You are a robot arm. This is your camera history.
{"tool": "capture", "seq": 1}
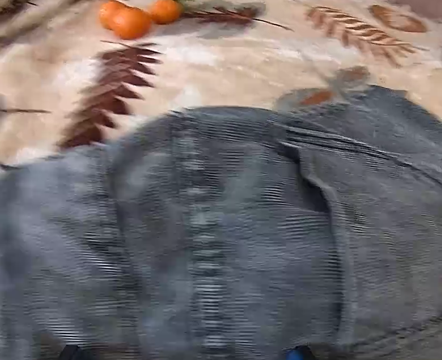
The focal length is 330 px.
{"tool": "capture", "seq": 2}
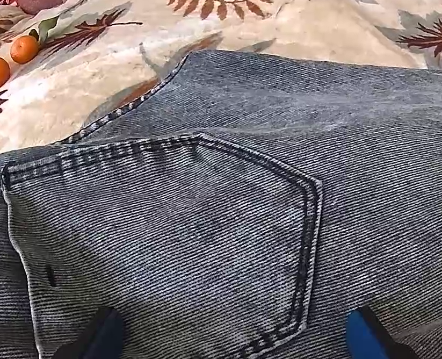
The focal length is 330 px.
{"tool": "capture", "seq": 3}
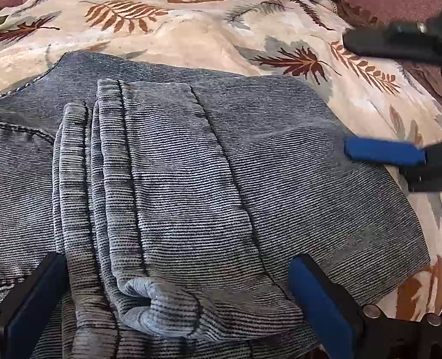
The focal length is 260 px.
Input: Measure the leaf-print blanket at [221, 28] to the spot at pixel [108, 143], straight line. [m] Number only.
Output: 0.226
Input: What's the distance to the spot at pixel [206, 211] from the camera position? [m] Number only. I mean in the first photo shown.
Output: 0.127
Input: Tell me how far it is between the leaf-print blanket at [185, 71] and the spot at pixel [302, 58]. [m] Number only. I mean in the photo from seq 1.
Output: 0.115
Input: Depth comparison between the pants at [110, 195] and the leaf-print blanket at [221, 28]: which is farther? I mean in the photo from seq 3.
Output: leaf-print blanket
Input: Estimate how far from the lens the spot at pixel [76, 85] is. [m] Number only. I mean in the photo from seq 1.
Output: 0.252
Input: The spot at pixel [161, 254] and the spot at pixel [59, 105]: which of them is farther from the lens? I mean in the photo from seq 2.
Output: spot at pixel [59, 105]
